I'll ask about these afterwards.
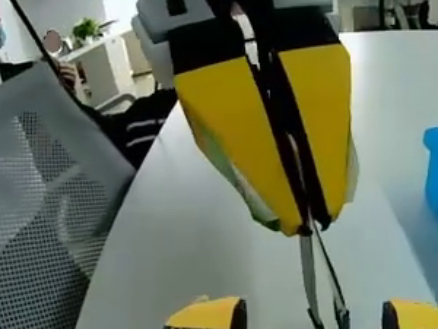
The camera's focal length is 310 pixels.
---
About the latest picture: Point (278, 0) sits 9.6 centimeters from the camera.
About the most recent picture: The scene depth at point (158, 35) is 9.5 centimeters.
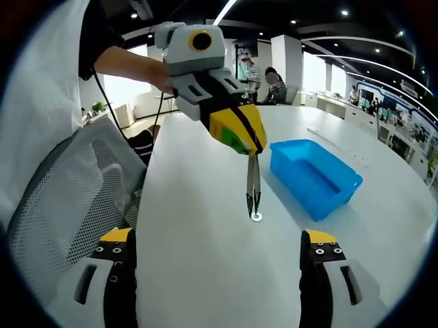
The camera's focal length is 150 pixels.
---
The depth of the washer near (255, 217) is 19.1 centimeters.
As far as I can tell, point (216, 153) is 35.0 centimeters from the camera.
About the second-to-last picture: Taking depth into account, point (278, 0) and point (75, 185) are 25.9 centimeters apart.
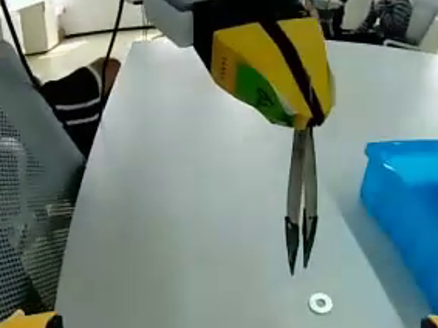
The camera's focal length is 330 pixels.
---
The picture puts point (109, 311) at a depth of 18.7 centimeters.
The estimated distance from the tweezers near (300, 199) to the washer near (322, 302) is 9.1 centimeters.
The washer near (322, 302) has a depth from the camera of 19.4 centimeters.
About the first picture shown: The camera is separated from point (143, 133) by 88.1 centimeters.
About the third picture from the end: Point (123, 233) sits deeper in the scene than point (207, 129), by 17.2 centimeters.
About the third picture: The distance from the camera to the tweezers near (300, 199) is 15.1 centimeters.
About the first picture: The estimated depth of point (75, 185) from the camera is 28.3 centimeters.
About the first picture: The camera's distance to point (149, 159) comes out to 34.4 centimeters.
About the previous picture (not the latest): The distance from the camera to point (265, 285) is 10.9 centimeters.
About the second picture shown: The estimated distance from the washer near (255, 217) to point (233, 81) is 18.2 centimeters.
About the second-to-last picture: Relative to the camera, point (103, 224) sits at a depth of 15.8 centimeters.
